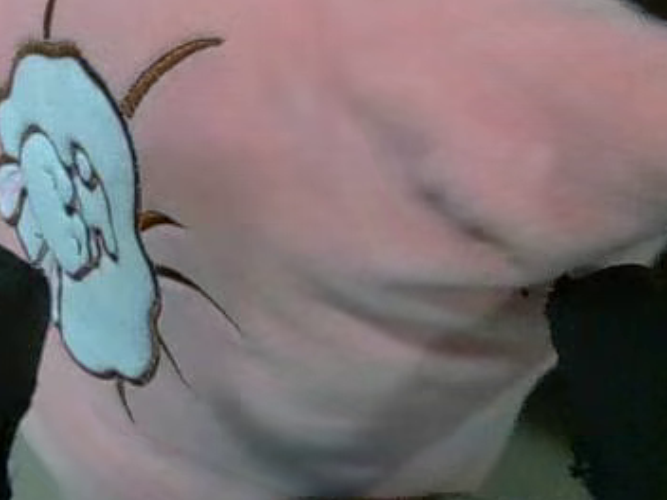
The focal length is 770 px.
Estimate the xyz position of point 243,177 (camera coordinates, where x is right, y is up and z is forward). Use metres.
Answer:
(-0.015, 0.012, 0.126)

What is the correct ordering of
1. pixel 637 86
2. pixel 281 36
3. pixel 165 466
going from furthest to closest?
pixel 165 466 → pixel 281 36 → pixel 637 86

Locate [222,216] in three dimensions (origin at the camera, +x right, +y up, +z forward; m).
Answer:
(-0.020, 0.006, 0.133)

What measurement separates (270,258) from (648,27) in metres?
0.07

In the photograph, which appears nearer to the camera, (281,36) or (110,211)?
(281,36)

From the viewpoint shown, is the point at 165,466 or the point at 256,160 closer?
the point at 256,160

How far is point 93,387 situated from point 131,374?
0.80 inches

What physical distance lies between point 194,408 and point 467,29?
0.11 metres

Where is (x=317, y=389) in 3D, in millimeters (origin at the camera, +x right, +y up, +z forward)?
(-3, -26, 144)

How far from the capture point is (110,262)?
0.16 m

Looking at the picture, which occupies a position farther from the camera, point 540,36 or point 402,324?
point 402,324

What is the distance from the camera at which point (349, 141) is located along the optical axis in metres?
0.11

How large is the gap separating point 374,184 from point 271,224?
23 mm

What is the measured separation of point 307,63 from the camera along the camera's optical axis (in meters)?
0.11

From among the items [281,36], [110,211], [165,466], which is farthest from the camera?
[165,466]

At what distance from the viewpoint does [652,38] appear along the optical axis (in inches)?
3.68

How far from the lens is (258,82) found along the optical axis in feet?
0.39

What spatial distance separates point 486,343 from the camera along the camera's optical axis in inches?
4.78

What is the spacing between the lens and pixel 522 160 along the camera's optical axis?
0.10 metres

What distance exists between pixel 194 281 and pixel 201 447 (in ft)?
0.17

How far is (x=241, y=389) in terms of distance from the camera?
155mm

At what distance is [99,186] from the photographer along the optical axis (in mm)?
156

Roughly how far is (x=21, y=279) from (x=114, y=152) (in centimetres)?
6.3
